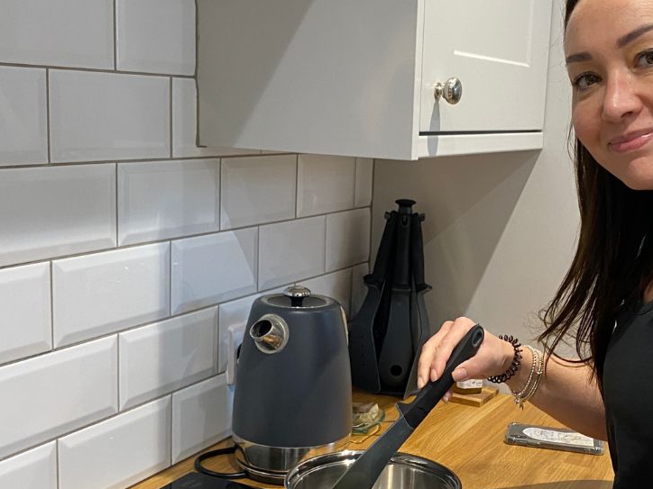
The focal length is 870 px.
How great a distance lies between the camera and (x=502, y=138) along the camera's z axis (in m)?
1.45

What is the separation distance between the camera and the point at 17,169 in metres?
1.05

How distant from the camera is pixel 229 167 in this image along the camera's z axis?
1.39 meters

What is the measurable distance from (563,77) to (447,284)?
47 cm

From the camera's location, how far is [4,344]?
3.45ft

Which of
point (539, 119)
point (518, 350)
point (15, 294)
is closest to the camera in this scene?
point (15, 294)

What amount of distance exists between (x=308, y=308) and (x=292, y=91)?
1.02 ft

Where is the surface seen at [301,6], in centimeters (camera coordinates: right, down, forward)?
(-3, -33, 122)

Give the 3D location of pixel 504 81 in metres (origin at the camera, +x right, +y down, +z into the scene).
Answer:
(0.29, -0.27, 1.42)

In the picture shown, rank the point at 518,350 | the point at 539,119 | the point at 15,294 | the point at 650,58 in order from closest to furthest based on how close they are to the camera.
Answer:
the point at 650,58 < the point at 15,294 < the point at 518,350 < the point at 539,119

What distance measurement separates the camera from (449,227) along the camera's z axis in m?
1.76

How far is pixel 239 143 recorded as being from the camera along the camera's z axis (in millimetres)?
1286

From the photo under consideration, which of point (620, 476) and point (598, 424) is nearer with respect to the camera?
point (620, 476)

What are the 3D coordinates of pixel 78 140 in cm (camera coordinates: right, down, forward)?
(-31, -13, 112)

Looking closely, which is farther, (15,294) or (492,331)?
(492,331)

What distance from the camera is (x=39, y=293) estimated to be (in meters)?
1.09

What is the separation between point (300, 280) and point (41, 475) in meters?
0.62

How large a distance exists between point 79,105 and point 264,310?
0.38 m

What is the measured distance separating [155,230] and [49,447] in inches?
12.9

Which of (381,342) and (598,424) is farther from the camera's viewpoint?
(381,342)

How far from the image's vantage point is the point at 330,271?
1704 mm

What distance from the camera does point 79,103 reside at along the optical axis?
112 centimetres

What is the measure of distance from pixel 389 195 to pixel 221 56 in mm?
624
